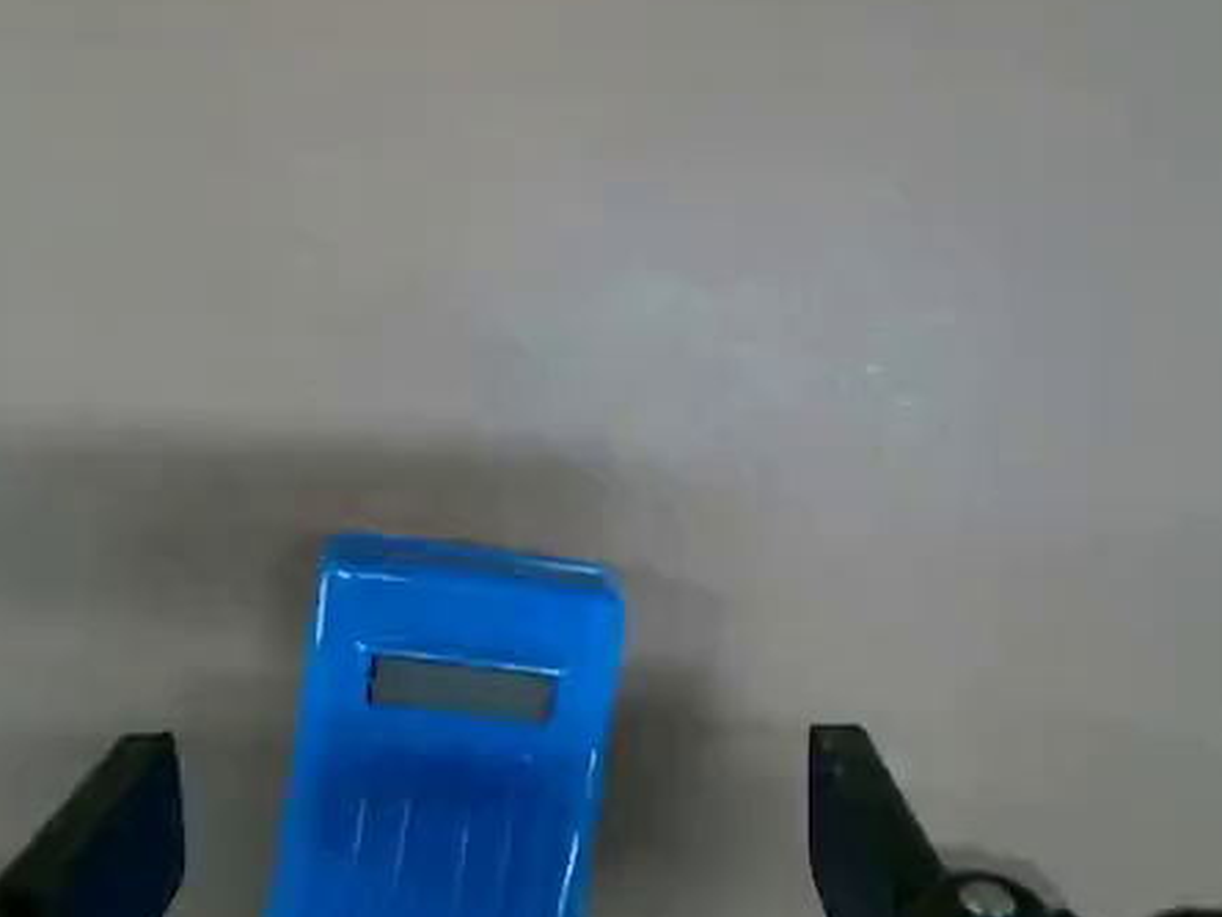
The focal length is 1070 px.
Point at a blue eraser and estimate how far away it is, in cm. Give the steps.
Pixel: (463, 662)
Endpoints: (294, 770), (596, 816)
Size in the image = sqrt((596 - 294)**2 + (816 - 770)**2) = 305 px
Physical size ~ 4.9 cm
Distance = focal length * physical size / size in the image = 1070 * 4.9 / 305 = 17.2 cm
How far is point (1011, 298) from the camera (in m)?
0.213
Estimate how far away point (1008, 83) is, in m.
0.215
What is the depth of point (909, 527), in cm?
20.9
